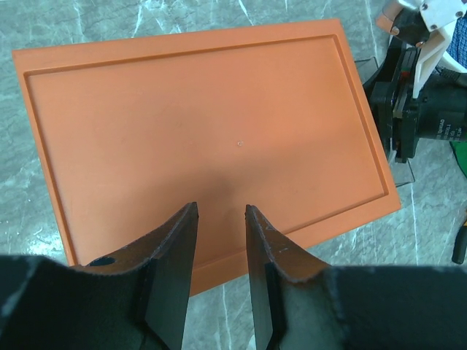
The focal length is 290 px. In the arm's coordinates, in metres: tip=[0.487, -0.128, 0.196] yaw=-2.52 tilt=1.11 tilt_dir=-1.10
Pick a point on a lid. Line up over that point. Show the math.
Lid: at (205, 139)
Spot straight below the gripper: (208, 214)
Gap right in the picture ≈ -0.005 m
Gap up in the picture ≈ 0.048 m
Picture right, in the arm's axes = (cos(yaw), sin(yaw)) = (cos(-2.52), sin(-2.52)) = (-0.813, -0.582)
Picture up, in the arm's axes = (-sin(yaw), cos(yaw)) = (0.582, -0.813)
Move = gap right × picture right + gap up × picture up = -0.005 × (-0.813, -0.582) + 0.048 × (0.582, -0.813) = (0.032, -0.036) m
Target = tip + move = (0.487, -0.128) + (0.032, -0.036) = (0.519, -0.164) m
Length of the move = √(0.032² + (-0.036)²) = 0.048 m
Lined up already (within 0.02 m)? 0.048 ≥ 0.02, so no
